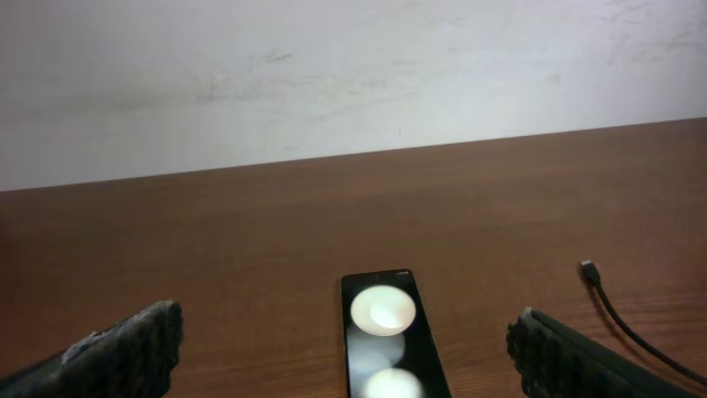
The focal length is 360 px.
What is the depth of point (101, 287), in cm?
38.5
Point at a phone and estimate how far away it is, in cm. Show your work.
Pixel: (393, 365)
Endpoints: (345, 340), (431, 332)
Span in the image = √((431 - 345)² + (340 - 332)²) = 86 px
Physical span ≈ 7.1 cm
Distance = focal length × physical span / span in the image = 360 × 7.1 / 86 = 29.7 cm
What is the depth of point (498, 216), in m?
0.436
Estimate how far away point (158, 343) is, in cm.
8.5
